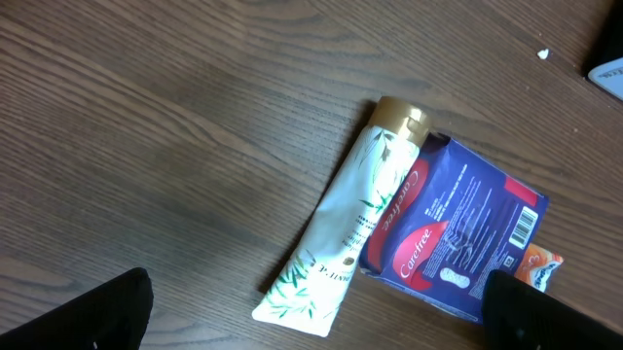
**Question:** Measured from the camera, is the point at <494, 333> farther than the point at <22, 40>? Write 1 for yes and 0 for no.
**Answer:** 0

**Question:** Measured from the camera, is the point at <368, 195> farther than the point at <541, 177>? Write 1 for yes and 0 for no.
**Answer:** 0

**Question:** Measured from the camera, is the point at <344, 186> farther than the point at <573, 21>? Write 1 for yes and 0 for no.
**Answer:** 0

**Question:** how far away is the point at <475, 26> from the point at <368, 195>
**Answer:** 19.4 centimetres

